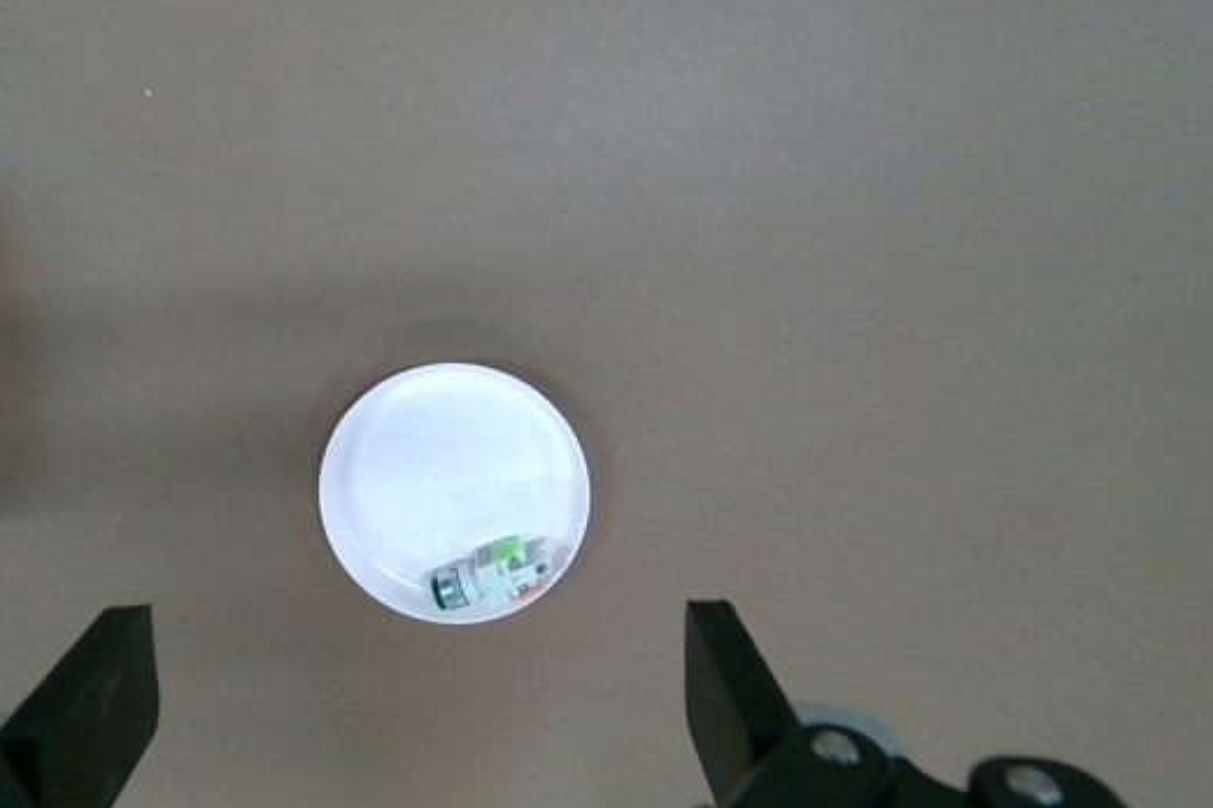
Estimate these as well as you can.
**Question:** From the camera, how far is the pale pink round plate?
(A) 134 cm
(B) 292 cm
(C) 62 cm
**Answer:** C

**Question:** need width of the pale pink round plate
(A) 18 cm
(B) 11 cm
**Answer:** A

